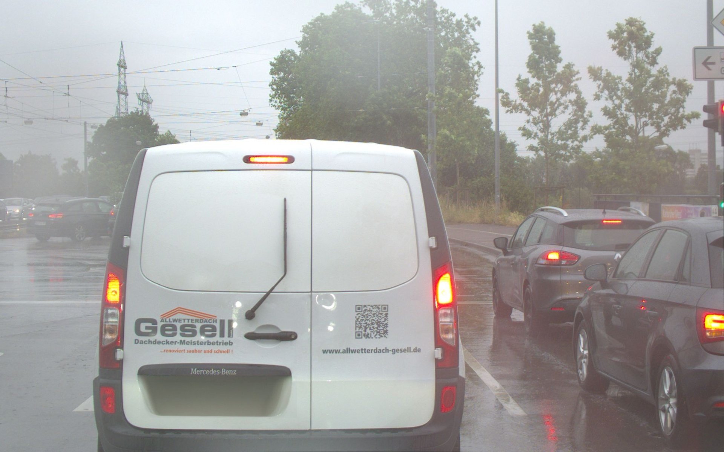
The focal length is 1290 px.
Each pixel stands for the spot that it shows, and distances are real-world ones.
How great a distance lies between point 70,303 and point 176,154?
82cm

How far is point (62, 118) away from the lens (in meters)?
5.75

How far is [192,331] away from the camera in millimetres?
5764

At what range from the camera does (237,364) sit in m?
5.71

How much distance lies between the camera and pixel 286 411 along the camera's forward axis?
5728mm

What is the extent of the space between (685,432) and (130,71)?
405 cm

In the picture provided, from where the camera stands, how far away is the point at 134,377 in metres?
5.77

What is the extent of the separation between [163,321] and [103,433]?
21.9 inches

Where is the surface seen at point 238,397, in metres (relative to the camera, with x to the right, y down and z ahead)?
(-0.53, 0.77, 5.71)

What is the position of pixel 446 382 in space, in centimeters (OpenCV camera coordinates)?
(39, 72, 581)

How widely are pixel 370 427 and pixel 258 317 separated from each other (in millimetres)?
695

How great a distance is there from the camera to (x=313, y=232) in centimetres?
579

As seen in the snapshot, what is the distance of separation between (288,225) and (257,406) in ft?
2.68

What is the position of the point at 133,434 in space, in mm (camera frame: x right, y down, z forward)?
(-1006, 943, 5757)

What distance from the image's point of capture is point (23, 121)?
567 cm

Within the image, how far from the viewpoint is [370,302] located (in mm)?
5775

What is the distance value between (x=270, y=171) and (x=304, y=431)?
1316 millimetres

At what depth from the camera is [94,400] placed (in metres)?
5.77
